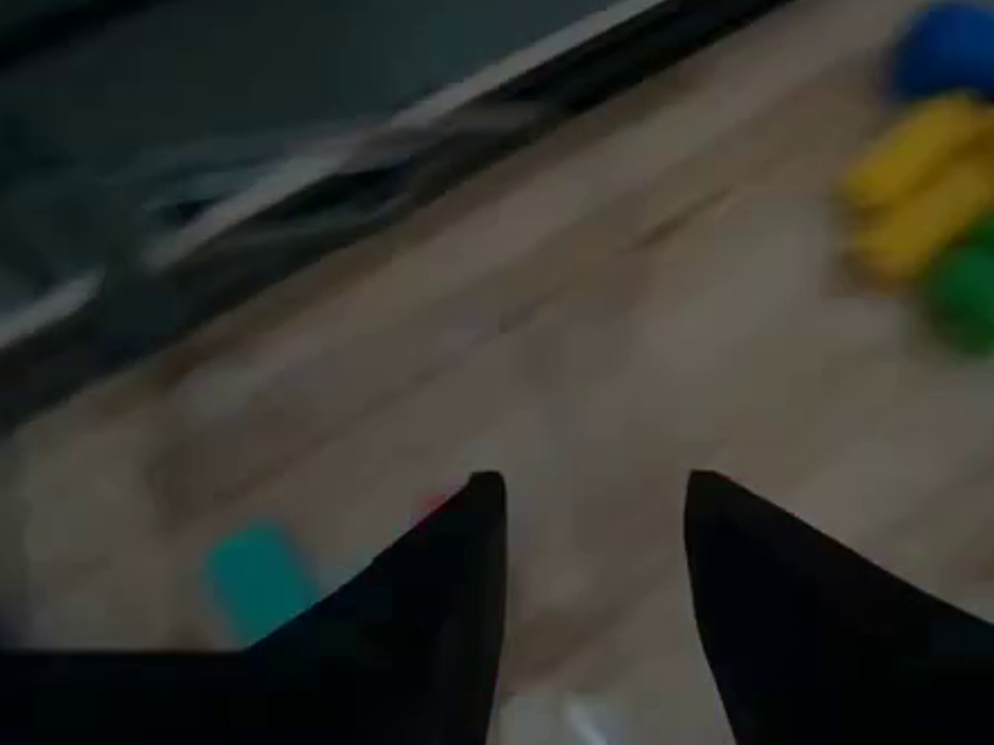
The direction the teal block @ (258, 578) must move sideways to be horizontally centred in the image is right.
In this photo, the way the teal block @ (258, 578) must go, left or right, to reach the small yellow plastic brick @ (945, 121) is right.
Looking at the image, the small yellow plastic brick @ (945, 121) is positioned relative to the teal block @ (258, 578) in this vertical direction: up.
